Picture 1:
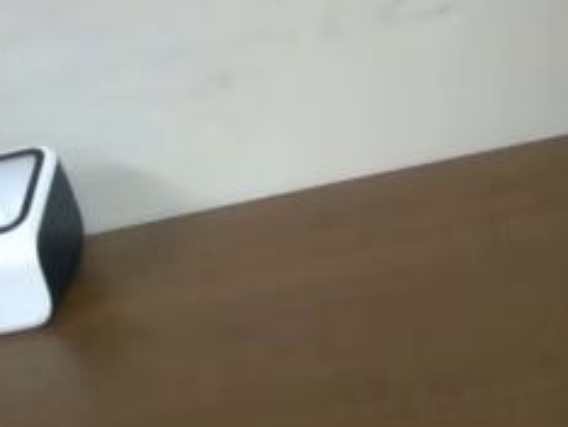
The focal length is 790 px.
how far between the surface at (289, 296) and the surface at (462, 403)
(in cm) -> 15.5
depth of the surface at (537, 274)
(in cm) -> 44.2
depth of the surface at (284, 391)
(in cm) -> 40.4
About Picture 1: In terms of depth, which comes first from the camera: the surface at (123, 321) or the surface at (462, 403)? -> surface at (462, 403)
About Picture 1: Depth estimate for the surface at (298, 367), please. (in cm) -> 41.9
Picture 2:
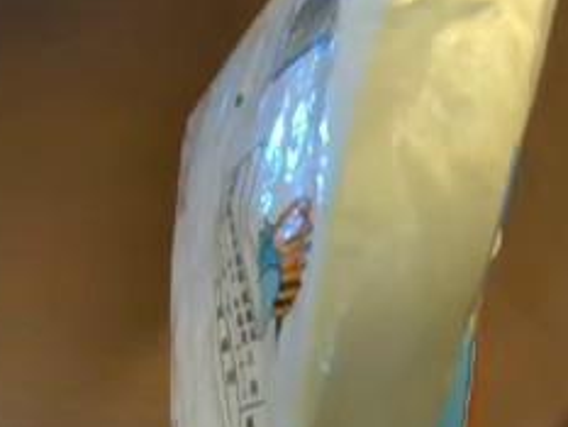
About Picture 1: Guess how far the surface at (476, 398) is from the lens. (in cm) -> 36.1
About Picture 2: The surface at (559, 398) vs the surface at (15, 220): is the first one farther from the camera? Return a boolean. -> False
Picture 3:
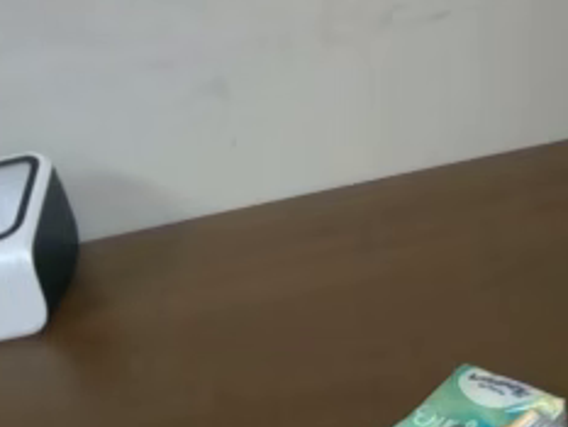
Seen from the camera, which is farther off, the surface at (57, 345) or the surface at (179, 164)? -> surface at (179, 164)
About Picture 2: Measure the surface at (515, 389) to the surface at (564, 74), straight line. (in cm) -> 13.1
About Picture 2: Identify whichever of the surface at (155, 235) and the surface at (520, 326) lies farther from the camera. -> surface at (155, 235)
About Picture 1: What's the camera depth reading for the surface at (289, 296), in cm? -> 48.8
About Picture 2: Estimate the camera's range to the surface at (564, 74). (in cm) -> 32.7
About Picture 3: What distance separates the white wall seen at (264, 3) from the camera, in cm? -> 57.3
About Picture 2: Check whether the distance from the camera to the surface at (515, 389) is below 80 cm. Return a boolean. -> True
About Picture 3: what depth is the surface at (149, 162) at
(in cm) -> 62.8
